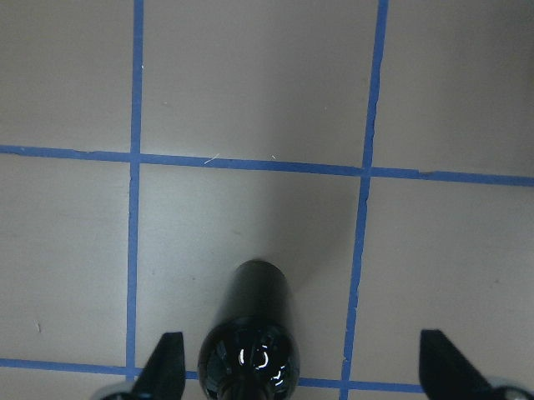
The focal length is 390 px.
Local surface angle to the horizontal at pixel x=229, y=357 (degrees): 51
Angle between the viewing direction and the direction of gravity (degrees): 7
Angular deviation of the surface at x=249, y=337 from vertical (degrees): 36
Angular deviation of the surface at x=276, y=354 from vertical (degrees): 44
